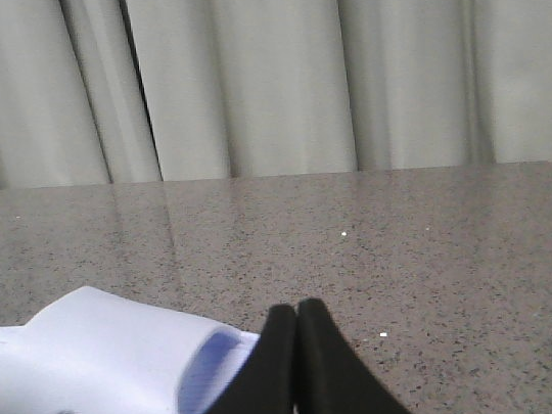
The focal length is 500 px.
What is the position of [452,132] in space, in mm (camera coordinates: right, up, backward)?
(217, 92, -608)

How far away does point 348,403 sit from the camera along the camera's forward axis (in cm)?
7.3

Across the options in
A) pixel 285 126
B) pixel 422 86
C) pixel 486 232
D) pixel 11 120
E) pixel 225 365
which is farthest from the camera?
pixel 11 120

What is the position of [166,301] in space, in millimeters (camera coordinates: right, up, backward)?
(-79, -68, -366)

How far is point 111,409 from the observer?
0.664ft

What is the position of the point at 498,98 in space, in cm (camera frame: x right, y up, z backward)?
(26.6, 13.0, -59.0)

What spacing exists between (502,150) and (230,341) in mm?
477

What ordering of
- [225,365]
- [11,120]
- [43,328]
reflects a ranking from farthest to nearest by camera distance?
[11,120] > [225,365] > [43,328]

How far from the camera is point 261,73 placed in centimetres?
63.9

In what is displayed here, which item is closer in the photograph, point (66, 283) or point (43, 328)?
point (43, 328)

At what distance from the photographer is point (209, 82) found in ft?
2.10

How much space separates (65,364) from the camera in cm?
21.5

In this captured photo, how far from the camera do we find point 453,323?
0.30 meters

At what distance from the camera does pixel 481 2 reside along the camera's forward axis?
1.855 ft

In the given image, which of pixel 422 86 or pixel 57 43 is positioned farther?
pixel 57 43

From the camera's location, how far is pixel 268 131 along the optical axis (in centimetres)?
66.0

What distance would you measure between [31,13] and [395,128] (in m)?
0.47

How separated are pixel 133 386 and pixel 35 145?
59.9 cm

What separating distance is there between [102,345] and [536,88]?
55.3 centimetres

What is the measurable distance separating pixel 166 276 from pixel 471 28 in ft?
1.47

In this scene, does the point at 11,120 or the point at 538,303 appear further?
the point at 11,120

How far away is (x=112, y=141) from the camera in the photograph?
69.1 cm

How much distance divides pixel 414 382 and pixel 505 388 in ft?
0.14
